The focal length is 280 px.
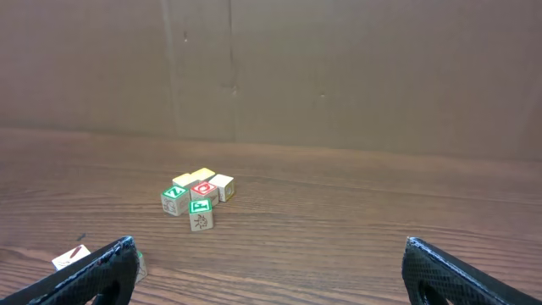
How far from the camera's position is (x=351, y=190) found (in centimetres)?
47.3

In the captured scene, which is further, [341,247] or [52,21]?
[52,21]

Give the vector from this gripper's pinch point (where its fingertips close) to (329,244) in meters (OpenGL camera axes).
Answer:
(0.080, -0.086, -0.261)

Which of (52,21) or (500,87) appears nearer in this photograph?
(500,87)

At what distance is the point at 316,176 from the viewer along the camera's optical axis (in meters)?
0.515

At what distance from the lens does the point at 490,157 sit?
23.20 inches

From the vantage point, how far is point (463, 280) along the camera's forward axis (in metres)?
0.066

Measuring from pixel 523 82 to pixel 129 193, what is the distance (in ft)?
2.482

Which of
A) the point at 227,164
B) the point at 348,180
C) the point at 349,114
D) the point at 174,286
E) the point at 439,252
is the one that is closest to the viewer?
the point at 439,252

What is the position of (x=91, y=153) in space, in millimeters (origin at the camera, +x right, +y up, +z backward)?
(-387, -5, -598)

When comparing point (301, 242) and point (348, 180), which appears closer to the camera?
point (301, 242)

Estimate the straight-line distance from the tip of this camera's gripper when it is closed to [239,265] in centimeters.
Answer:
25.1

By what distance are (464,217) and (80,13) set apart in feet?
2.743

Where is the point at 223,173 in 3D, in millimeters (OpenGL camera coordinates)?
(-85, -41, -522)

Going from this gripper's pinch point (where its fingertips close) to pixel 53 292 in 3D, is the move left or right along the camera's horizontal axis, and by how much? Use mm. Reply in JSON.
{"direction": "left", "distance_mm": 47}

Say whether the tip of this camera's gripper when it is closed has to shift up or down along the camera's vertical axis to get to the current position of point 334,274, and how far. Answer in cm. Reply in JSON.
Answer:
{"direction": "down", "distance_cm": 10.5}

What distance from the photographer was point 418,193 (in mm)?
463

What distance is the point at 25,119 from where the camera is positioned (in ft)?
2.441

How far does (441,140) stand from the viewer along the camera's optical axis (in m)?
0.592

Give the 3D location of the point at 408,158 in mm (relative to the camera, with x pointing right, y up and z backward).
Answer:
(300, -16, -587)

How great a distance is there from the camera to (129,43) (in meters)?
0.611

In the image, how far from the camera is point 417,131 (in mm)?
593

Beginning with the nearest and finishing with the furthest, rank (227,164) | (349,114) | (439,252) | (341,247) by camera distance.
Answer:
(439,252)
(341,247)
(227,164)
(349,114)

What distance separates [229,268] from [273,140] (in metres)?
0.376

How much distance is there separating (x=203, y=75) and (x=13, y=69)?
0.500 metres

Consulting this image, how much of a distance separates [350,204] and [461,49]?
37.8 cm

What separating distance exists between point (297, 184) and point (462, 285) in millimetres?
423
